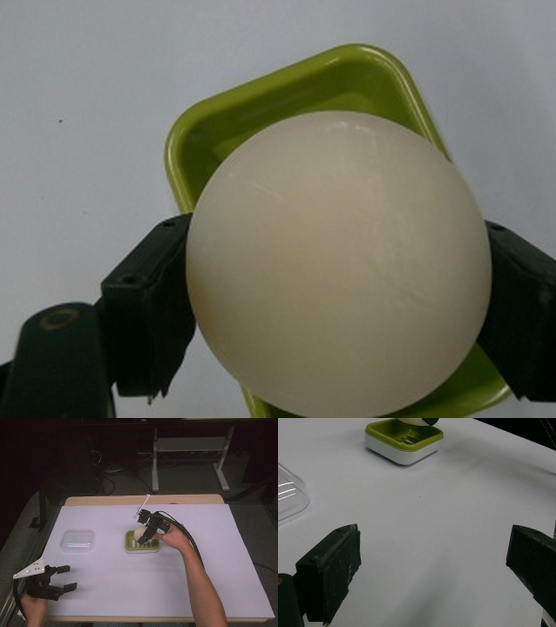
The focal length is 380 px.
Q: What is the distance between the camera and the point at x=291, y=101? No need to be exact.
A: 144 mm
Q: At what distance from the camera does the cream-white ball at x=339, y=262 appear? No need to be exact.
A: 68 mm
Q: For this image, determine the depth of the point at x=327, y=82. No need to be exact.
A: 141 mm
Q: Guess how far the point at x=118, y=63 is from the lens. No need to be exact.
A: 184 mm
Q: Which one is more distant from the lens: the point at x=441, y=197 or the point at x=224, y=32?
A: The point at x=224, y=32
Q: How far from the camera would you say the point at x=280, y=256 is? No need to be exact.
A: 70 mm
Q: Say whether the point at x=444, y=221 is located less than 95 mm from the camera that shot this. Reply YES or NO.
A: YES
